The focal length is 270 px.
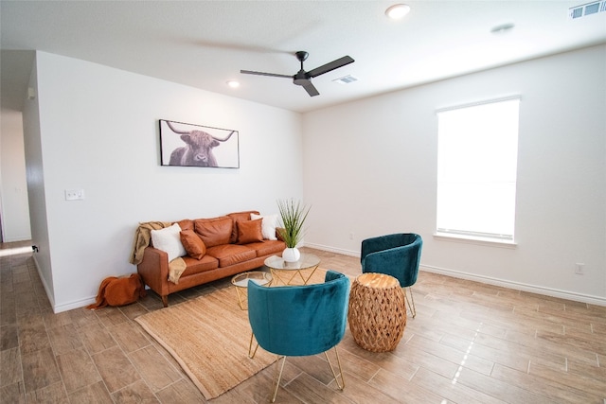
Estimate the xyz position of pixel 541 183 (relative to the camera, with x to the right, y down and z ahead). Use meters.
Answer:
(2.86, -0.23, 3.24)

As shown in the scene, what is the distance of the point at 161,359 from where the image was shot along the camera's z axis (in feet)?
7.20

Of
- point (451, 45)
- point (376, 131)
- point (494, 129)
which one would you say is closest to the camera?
point (451, 45)

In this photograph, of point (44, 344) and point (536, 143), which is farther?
point (536, 143)

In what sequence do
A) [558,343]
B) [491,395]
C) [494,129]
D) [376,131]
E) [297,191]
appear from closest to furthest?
1. [491,395]
2. [558,343]
3. [494,129]
4. [376,131]
5. [297,191]

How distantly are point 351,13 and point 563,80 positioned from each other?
2.68 metres

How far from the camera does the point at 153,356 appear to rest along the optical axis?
7.32ft

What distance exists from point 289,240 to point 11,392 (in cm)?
242

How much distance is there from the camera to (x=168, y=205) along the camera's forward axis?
3.84m

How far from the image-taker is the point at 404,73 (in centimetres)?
357

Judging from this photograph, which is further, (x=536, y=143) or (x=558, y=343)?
(x=536, y=143)

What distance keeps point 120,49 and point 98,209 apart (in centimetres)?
182

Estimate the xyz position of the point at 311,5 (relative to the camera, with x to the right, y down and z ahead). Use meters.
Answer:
(0.06, -1.57, 2.15)

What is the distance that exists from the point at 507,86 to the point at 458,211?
67.0 inches

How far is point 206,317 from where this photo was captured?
282cm

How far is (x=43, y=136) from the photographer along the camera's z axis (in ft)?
9.36

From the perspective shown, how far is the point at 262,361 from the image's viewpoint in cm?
213

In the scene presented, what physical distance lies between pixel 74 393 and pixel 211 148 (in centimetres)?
323

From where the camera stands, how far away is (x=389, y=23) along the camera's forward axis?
2.41 meters

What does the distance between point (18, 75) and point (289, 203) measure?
430 cm

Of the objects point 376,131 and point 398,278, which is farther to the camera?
point 376,131

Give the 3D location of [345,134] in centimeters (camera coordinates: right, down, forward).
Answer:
(79, -126, 505)

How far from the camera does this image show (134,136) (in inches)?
138
